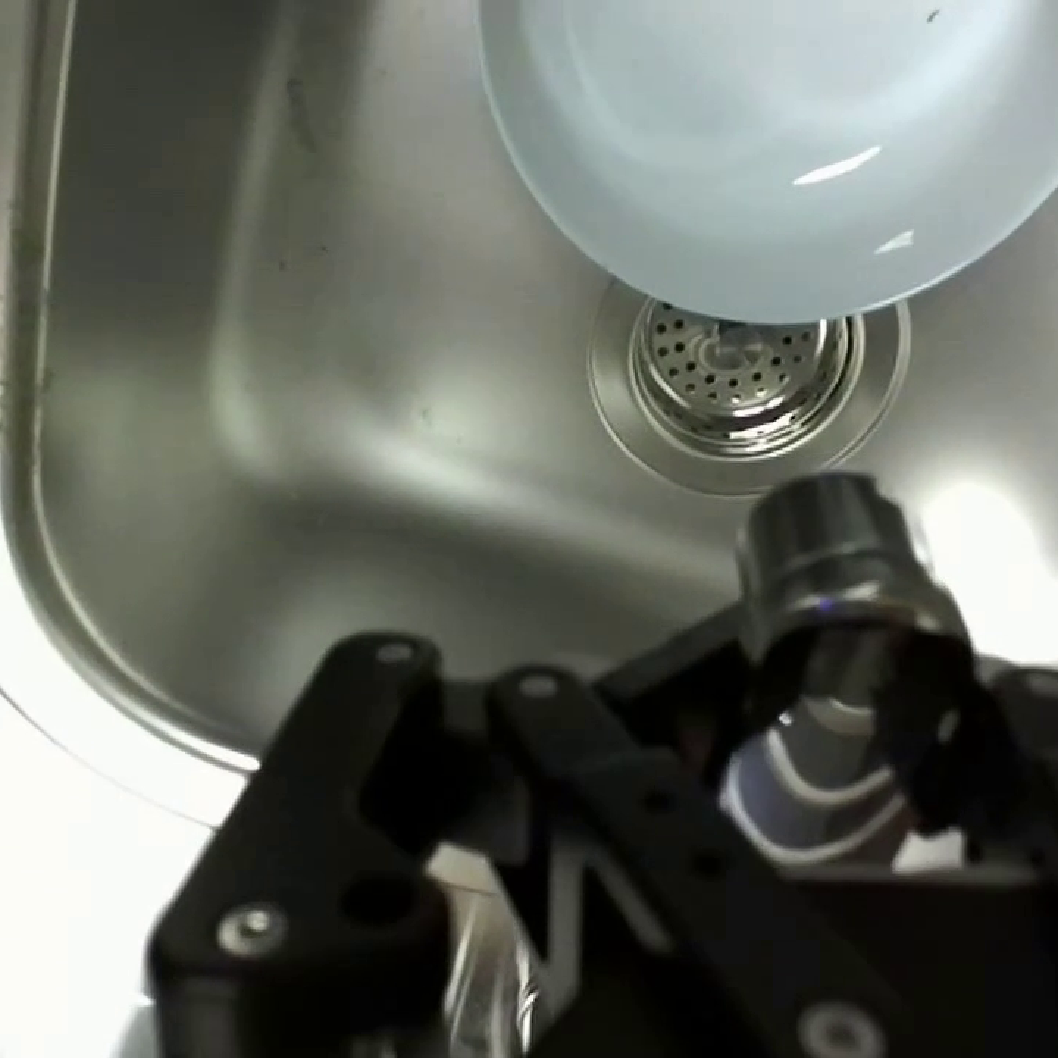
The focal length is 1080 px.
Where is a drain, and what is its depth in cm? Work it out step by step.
Position in the image: (736, 401)
Endpoints: (593, 383), (889, 405)
Size in pixels = √((889 − 593)² + (405 − 383)²) = 297 px
Real size ≈ 11.8 cm
Depth = focal length × real size ÷ size in pixels = 1080 × 11.8 ÷ 297 = 42.9 cm
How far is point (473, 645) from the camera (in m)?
0.408
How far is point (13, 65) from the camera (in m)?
0.223
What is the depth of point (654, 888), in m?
0.088
